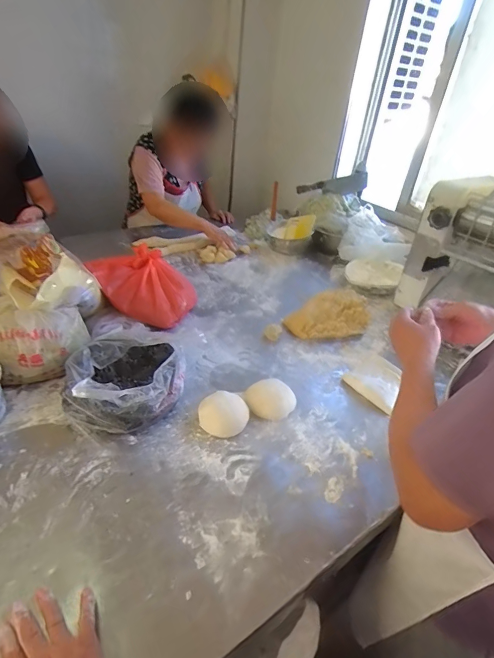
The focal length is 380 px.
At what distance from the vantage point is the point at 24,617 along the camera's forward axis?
460 mm

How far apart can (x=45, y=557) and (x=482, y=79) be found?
5.907ft

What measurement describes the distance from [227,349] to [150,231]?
36.69 inches

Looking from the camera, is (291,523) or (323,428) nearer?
(291,523)

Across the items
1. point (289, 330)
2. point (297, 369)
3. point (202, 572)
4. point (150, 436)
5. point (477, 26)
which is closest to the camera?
point (202, 572)

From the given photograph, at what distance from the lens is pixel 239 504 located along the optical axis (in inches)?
25.13

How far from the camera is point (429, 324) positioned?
26.31 inches

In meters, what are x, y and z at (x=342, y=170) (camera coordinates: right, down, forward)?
(0.443, -0.735, 1.759)

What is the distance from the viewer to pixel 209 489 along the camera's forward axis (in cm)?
66.0

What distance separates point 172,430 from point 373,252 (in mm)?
994

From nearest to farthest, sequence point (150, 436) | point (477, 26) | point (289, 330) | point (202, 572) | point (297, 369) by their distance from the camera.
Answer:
point (202, 572), point (150, 436), point (297, 369), point (289, 330), point (477, 26)

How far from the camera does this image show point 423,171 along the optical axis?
154.0cm

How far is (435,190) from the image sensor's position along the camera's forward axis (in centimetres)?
101.9

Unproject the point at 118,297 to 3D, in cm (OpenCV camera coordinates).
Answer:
(-33.8, -8.3, 100.3)

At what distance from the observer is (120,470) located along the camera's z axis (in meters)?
0.672

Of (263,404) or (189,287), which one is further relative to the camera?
(189,287)

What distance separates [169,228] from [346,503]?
1359 millimetres

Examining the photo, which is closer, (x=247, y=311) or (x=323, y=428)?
(x=323, y=428)

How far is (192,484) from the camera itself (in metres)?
0.666

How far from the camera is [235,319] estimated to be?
112.1cm

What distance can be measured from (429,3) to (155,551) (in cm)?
219.3

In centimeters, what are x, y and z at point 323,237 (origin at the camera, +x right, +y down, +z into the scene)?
(31.0, -37.2, 155.1)

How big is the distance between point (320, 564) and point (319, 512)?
3.30 inches
